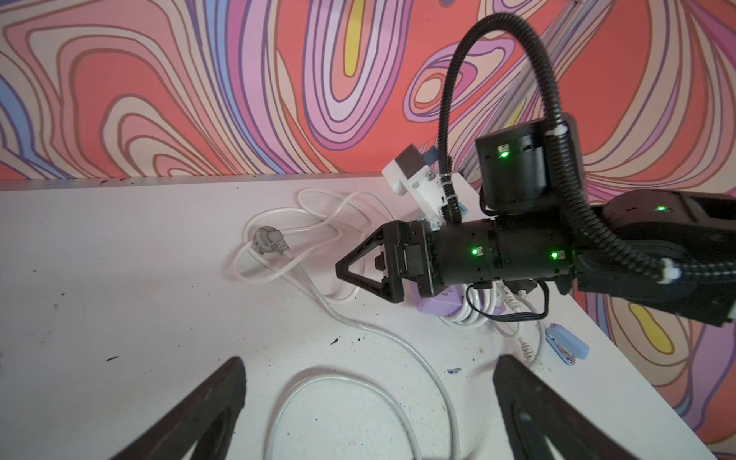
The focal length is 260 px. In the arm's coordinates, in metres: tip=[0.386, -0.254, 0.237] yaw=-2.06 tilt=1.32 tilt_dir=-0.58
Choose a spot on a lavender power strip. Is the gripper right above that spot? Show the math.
Lavender power strip: pixel (438, 306)
Going straight down, the gripper lands: below the picture
Error right in the picture: about 0.161 m
Error up in the picture: about 0.154 m
Picture right, in the arm's axes = (cos(yaw), sin(yaw)) = (cos(-2.06), sin(-2.06)) = (-0.470, -0.883)
Picture up, in the arm's axes = (-sin(yaw), cos(yaw)) = (0.883, -0.470)
Move = error right * picture right + error up * picture up = 0.161 * (-0.470, -0.883) + 0.154 * (0.883, -0.470) = (0.060, -0.215) m
Goal = tip + move = (0.386, -0.254) + (0.060, -0.215) = (0.446, -0.469) m
Length of the move = sqrt(0.060^2 + (-0.215)^2) = 0.223 m
Lined up (within 0.02 m)? 0.223 >= 0.02, so no
